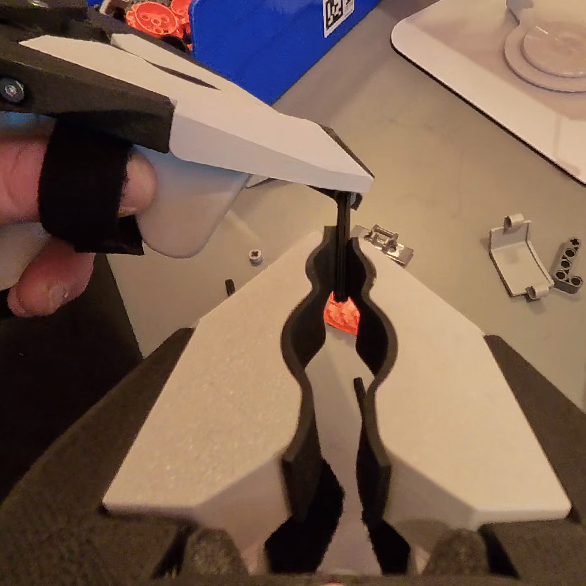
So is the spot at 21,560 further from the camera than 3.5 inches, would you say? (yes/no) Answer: no
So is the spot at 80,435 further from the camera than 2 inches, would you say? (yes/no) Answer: yes
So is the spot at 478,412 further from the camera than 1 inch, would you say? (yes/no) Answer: yes
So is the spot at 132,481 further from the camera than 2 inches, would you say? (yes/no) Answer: yes
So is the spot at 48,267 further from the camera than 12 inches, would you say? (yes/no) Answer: no
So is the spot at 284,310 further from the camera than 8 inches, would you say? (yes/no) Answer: no
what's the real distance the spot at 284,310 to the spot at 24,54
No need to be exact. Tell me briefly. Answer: roughly 4 inches
